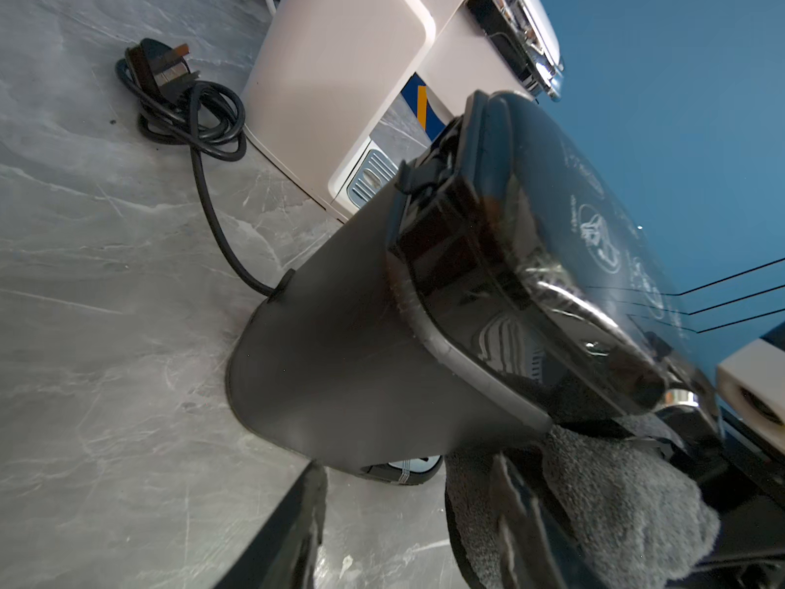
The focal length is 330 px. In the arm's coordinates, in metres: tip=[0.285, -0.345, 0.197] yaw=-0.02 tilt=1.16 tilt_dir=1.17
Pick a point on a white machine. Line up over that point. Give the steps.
White machine: at (340, 56)
Where the gripper would land: (230, 494)
Gap right in the image ≈ -0.027 m, after correcting for the viewing angle (in raw pixels, the point is right of the landing spot)
Gap up in the image ≈ 0.271 m
Image right, in the arm's axes = (cos(yaw), sin(yaw)) = (cos(-0.02), sin(-0.02)) = (1.000, -0.020)
Image up, in the arm's axes = (-sin(yaw), cos(yaw)) = (0.020, 1.000)
Move = gap right × image right + gap up × image up = -0.027 × (1.000, -0.020) + 0.271 × (0.020, 1.000) = (-0.022, 0.272) m
Goal = tip + move = (0.285, -0.345) + (-0.022, 0.272) = (0.263, -0.073) m
Length of the move = √((-0.022)² + 0.272²) = 0.273 m
Lined up to begin with (within 0.02 m)? 0.273 ≥ 0.02, so no
